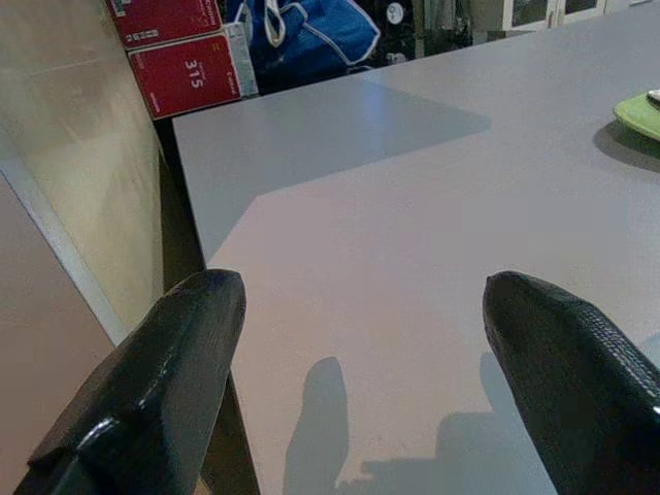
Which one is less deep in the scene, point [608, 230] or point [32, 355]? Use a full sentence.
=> Measured from the camera, the closer of point [608, 230] and point [32, 355] is point [32, 355].
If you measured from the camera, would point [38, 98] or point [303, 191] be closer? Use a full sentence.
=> Weighing point [38, 98] against point [303, 191] for camera distance, the nearer is point [38, 98].
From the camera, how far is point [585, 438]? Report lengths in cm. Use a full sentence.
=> In this image, the depth of point [585, 438] is roughly 6.6 centimeters.
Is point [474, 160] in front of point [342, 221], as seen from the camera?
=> no
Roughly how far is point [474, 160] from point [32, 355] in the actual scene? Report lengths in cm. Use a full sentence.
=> The straight-line distance between point [474, 160] and point [32, 355] is 32.8 centimeters.
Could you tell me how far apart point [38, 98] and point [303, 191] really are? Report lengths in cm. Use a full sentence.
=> As the crow flies, point [38, 98] to point [303, 191] is 19.4 centimeters.
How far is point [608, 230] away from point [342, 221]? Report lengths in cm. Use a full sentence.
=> distance from point [608, 230] to point [342, 221] is roughly 16.7 centimeters
